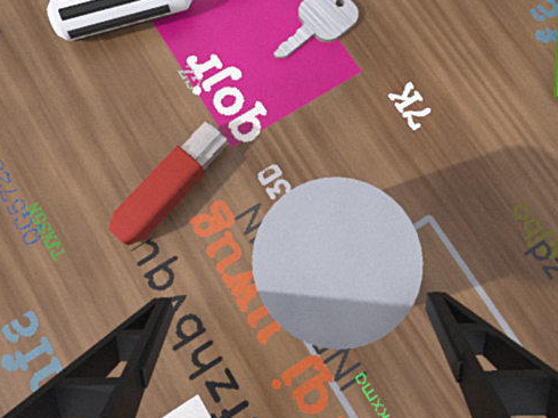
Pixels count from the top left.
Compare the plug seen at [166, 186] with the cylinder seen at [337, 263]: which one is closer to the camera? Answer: The cylinder, it seems.
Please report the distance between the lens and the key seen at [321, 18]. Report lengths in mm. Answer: Close to 227 millimeters.
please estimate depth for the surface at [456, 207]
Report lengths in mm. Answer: I'd say 216 millimeters.
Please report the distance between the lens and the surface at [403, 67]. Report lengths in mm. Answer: The camera is 227 millimeters from the surface at [403, 67].
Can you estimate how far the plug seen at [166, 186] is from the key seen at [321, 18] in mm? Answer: approx 100 millimeters
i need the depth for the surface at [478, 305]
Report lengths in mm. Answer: The depth is 209 millimeters.
